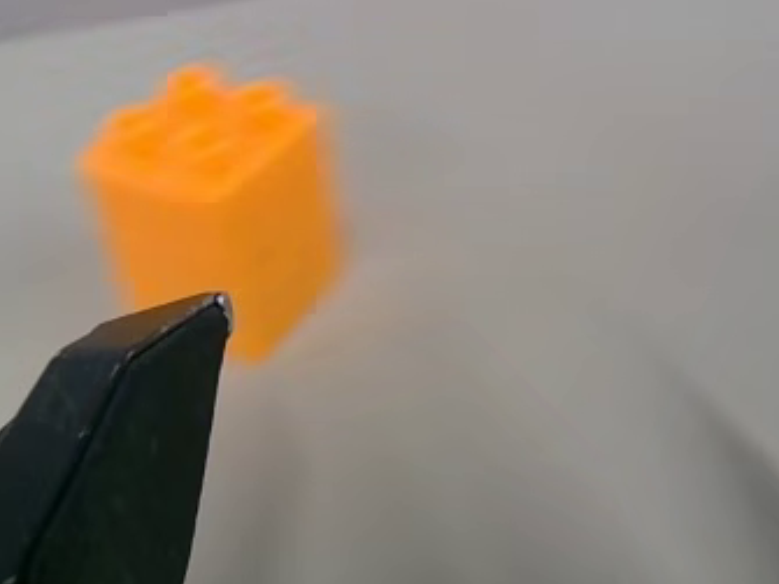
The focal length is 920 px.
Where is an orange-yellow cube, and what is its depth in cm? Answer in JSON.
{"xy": [215, 194], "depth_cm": 15.4}
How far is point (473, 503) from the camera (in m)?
0.15
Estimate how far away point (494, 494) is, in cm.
14.9
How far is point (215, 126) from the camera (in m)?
0.17
